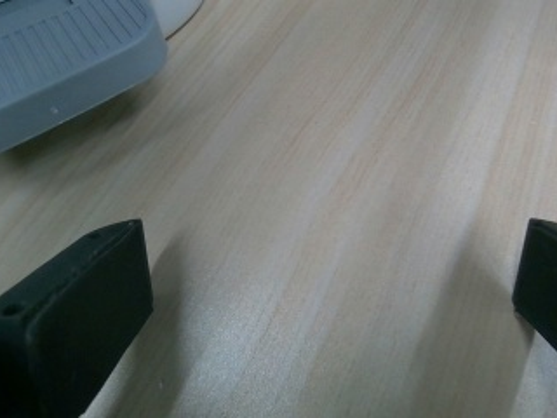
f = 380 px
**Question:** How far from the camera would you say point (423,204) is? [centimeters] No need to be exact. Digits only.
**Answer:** 11

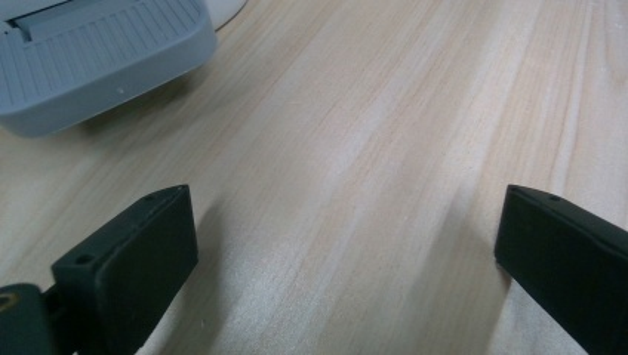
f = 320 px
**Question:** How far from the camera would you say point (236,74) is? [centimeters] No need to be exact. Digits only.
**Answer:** 13

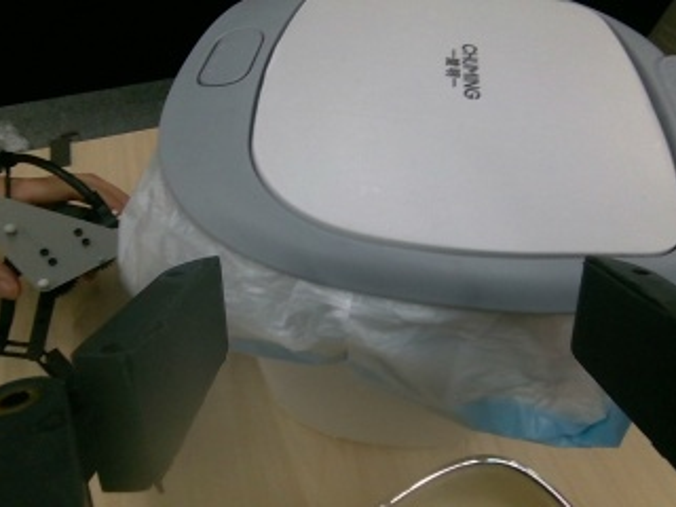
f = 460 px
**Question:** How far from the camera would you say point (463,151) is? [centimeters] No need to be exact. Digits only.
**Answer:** 15

